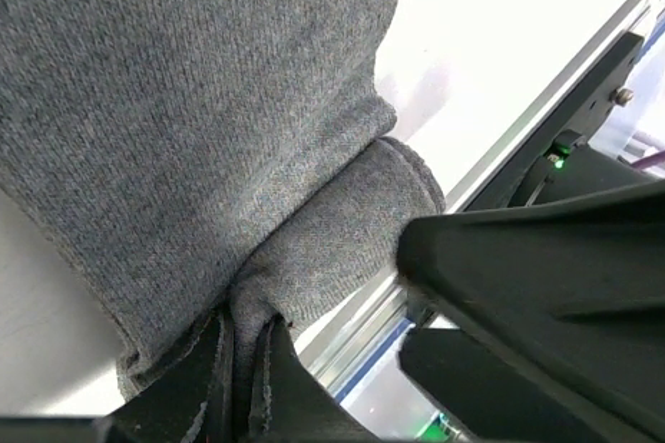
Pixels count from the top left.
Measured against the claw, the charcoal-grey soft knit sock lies left.
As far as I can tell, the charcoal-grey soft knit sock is eight centimetres from the camera.
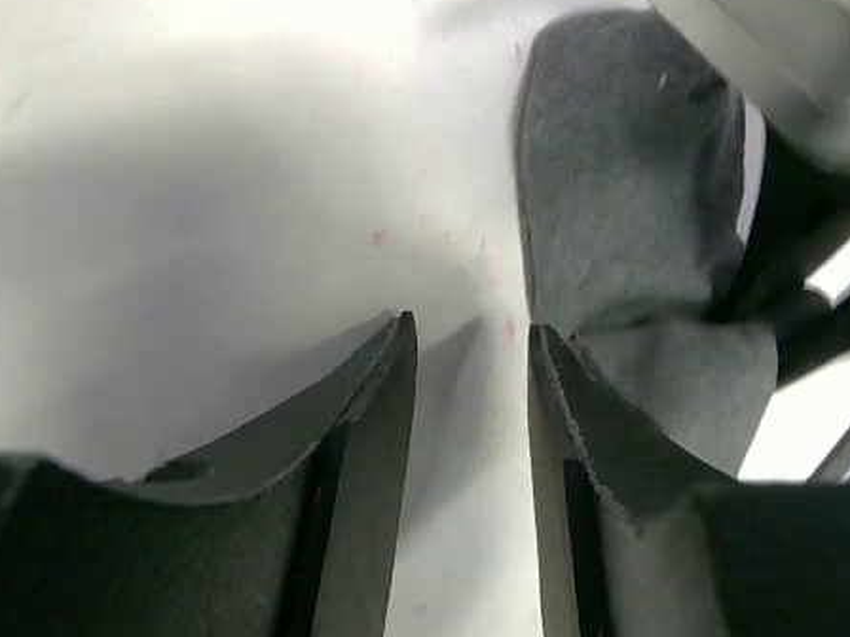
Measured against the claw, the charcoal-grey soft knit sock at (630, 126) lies right.
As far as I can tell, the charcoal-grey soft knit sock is twenty centimetres from the camera.
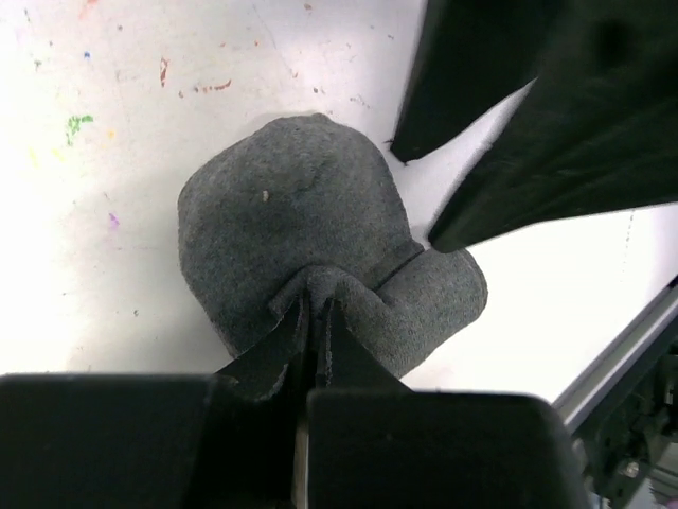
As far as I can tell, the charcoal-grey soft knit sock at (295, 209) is fourteen centimetres from the camera.
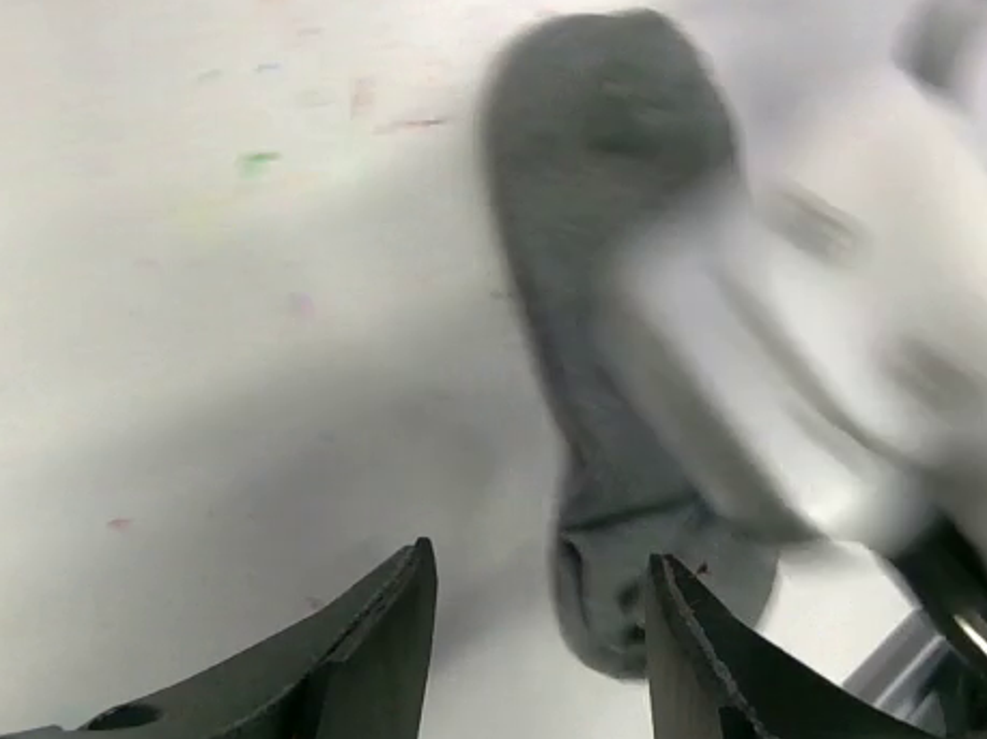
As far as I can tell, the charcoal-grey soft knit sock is twenty-four centimetres from the camera.
